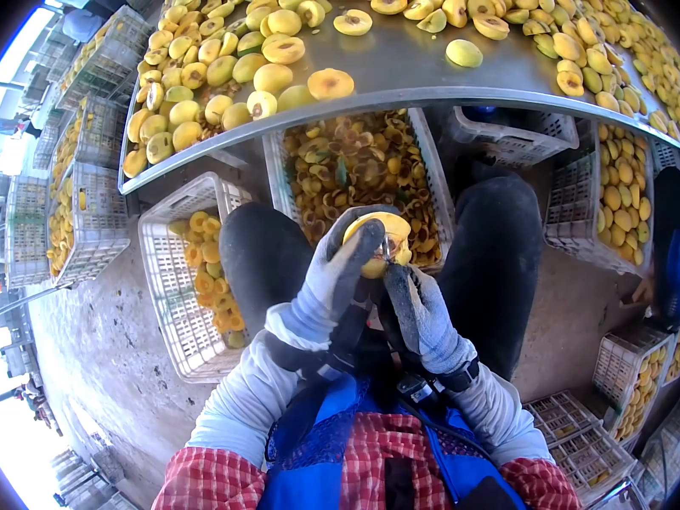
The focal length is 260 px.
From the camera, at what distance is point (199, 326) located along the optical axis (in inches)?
30.57

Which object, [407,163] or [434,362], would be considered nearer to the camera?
[434,362]

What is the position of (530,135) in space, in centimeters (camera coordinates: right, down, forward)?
(44.0, -28.3, 44.0)

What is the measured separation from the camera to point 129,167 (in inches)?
15.69

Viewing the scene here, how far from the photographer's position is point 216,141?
1.225ft

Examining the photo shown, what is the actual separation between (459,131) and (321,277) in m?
0.52

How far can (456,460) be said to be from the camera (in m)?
0.16

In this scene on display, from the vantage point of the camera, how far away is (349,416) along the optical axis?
21.1 centimetres

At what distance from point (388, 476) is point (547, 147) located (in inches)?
29.86

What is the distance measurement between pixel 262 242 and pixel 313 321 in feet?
0.62

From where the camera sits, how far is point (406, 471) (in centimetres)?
16.8

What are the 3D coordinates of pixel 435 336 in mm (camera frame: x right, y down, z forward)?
(95, 81, 238)

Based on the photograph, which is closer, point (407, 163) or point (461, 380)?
point (461, 380)

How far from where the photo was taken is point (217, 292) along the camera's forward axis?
792 mm

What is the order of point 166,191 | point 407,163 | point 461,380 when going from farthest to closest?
1. point 166,191
2. point 407,163
3. point 461,380

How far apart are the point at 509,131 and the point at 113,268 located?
175.3 centimetres

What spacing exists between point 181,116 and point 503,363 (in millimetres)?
692

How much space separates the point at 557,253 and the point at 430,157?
60.5 cm

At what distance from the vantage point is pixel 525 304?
0.28m

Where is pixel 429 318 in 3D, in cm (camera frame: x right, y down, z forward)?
(8.7, 6.2, 23.8)

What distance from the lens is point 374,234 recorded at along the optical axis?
0.22m

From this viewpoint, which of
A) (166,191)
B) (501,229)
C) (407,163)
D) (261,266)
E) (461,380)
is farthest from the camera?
(166,191)
